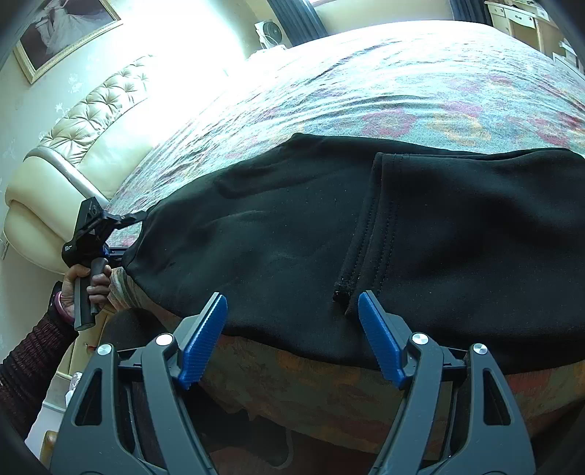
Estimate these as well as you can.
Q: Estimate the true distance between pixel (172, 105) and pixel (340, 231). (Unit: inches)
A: around 54.8 inches
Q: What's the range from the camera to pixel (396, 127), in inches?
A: around 9.3 inches
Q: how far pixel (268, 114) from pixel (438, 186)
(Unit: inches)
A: around 16.5 inches
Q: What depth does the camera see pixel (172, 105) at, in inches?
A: around 40.9 inches
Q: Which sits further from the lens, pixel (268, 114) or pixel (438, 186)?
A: pixel (268, 114)
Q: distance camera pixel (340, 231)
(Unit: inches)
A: around 7.1 inches
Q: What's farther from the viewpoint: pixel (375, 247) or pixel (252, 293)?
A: pixel (252, 293)
